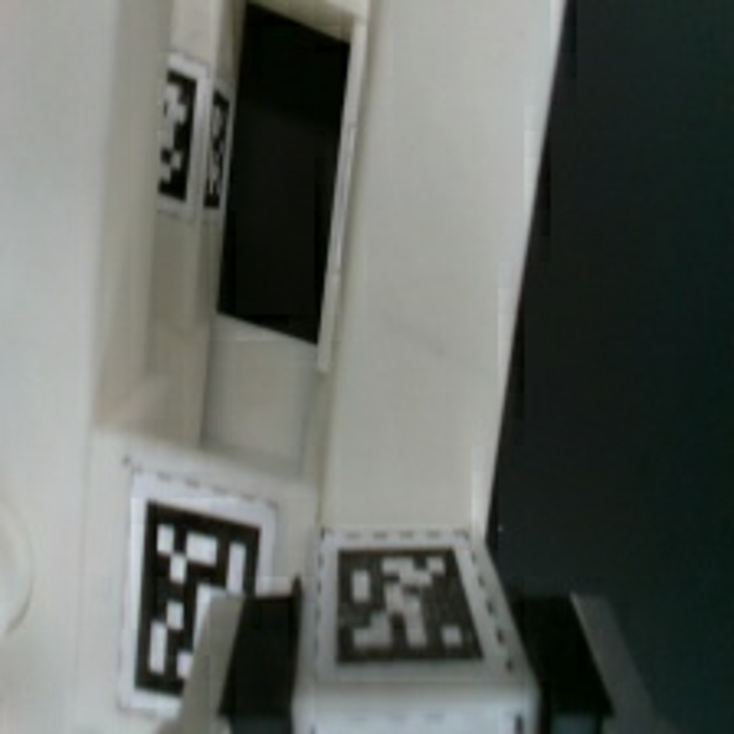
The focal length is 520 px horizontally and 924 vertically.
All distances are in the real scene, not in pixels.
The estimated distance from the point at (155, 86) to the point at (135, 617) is 5.7 cm.
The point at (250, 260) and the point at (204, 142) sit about 3.7 cm from each other.
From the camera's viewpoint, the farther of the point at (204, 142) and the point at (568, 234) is the point at (568, 234).
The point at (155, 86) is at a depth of 10.3 cm.
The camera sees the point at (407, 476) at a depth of 9.4 cm.
